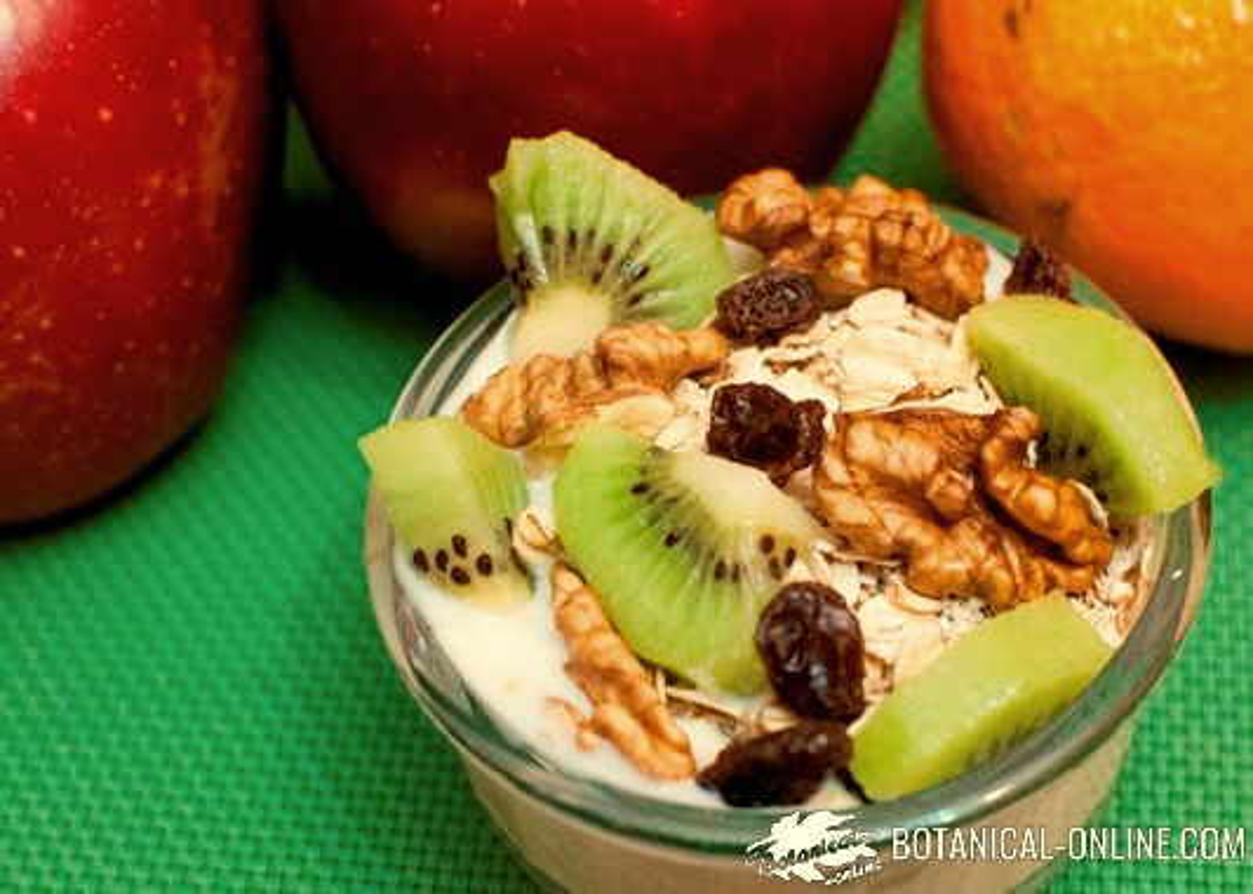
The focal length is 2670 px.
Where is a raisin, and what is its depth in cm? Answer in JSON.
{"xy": [779, 765], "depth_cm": 26.0}
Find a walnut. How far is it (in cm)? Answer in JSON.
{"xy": [950, 506], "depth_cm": 28.0}
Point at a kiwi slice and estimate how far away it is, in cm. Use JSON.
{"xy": [680, 551], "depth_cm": 27.8}
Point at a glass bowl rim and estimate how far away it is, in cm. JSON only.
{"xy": [753, 822], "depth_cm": 26.1}
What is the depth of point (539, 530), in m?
0.285
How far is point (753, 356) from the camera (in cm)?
30.0
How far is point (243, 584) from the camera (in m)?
0.353
